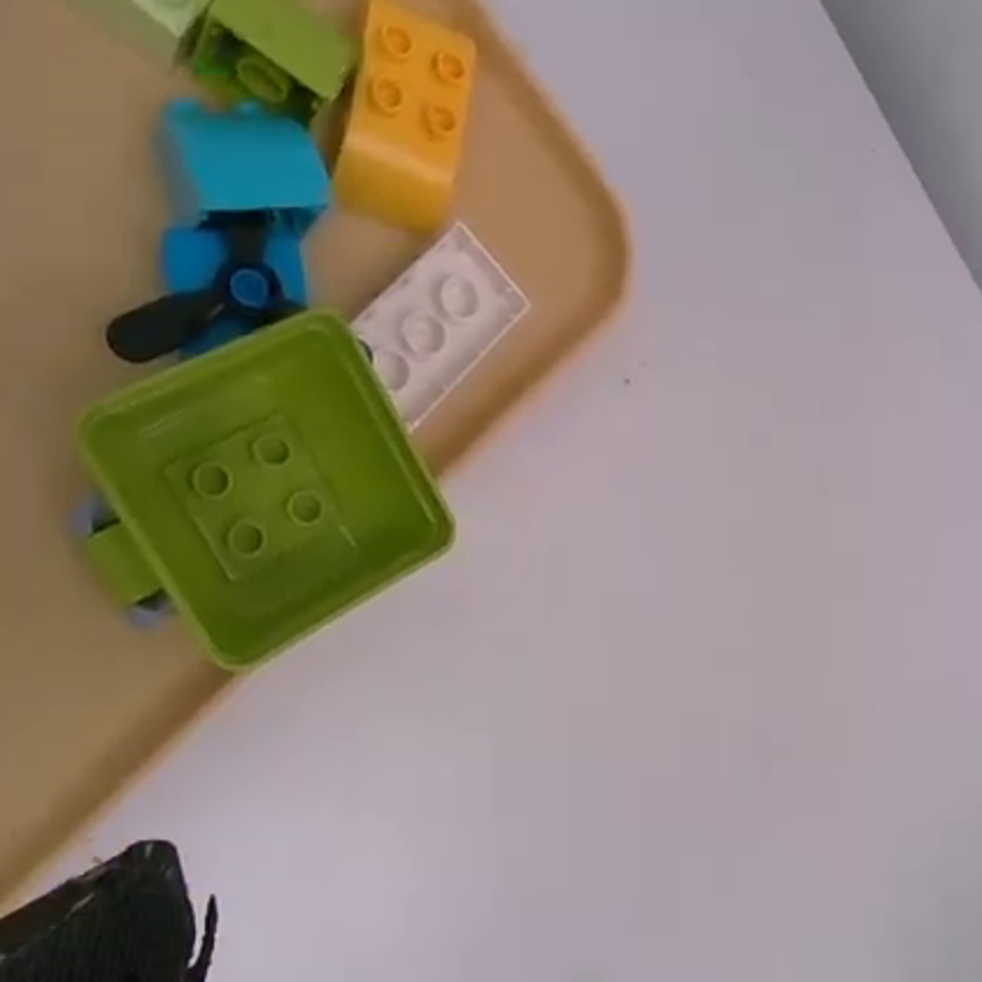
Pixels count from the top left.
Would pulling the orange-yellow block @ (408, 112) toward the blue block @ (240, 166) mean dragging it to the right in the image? no
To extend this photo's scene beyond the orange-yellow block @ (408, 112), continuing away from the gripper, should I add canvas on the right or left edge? left
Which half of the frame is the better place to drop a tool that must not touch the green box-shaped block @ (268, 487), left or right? right
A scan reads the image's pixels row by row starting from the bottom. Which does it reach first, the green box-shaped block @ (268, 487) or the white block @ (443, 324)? the green box-shaped block
